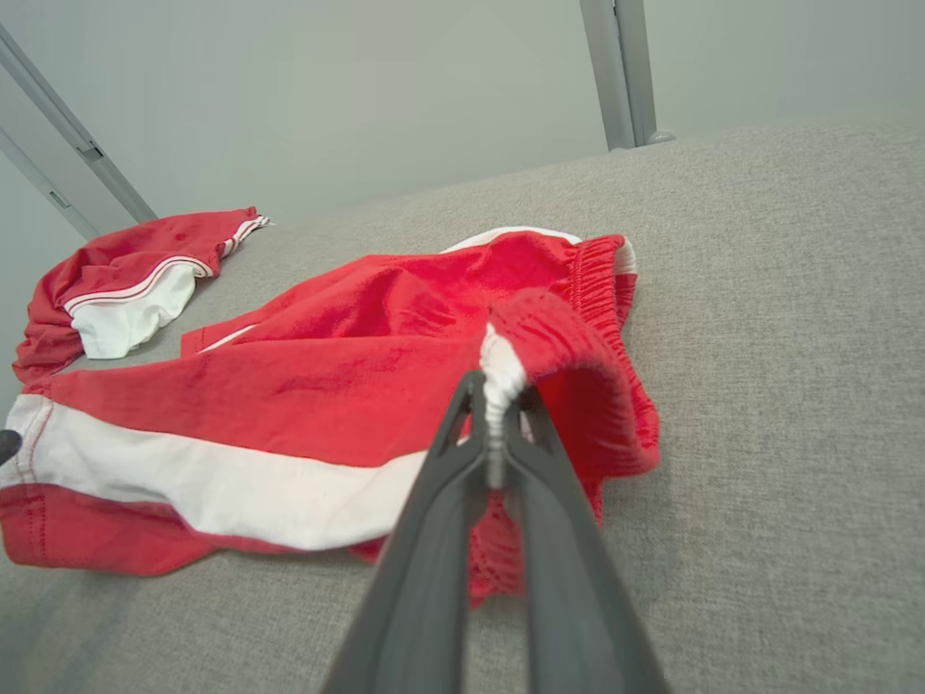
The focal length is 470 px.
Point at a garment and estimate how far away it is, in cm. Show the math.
Pixel: (117, 290)
Edge pixels: (14, 367), (225, 212)
Span in pixels = sqrt((225 - 14)**2 + (367 - 212)**2) = 262 px
True span ~ 26.7 cm
Distance = focal length * true span / span in pixels = 470 * 26.7 / 262 = 47.9 cm
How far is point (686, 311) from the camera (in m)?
0.199
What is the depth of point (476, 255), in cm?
23.7
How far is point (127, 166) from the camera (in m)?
0.908
